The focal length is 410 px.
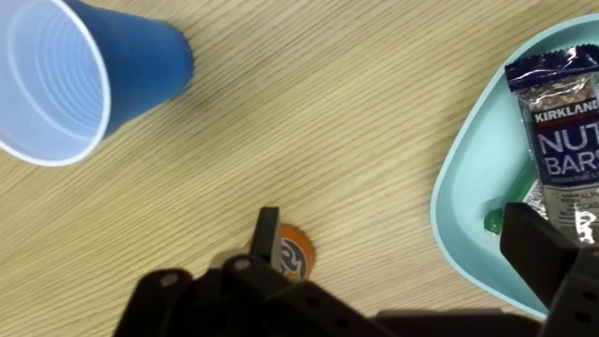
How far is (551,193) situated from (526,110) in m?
0.05

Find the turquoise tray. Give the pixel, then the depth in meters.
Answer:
(477,202), 0.291 meters

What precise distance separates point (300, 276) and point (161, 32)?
0.20 meters

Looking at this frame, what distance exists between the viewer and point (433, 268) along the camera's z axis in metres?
0.31

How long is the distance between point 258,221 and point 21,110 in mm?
176

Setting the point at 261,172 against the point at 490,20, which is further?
the point at 261,172

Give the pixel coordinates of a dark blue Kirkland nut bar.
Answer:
(571,146)

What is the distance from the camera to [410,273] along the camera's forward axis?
12.43 inches

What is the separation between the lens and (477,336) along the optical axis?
3.50 inches

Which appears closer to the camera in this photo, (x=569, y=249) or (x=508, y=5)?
(x=569, y=249)

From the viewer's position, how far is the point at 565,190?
23.9cm

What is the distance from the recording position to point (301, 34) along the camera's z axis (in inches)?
11.55

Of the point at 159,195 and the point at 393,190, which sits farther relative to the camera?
the point at 159,195

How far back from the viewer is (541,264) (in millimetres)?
131

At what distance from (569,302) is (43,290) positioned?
0.47 metres

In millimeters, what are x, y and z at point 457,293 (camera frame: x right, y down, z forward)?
(121, 96, 311)

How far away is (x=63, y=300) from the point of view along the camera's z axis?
0.42 metres

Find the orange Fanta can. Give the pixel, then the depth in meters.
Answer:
[298,253], 0.314 meters

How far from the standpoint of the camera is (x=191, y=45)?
318mm

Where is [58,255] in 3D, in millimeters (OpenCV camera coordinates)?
(-233, 84, 407)
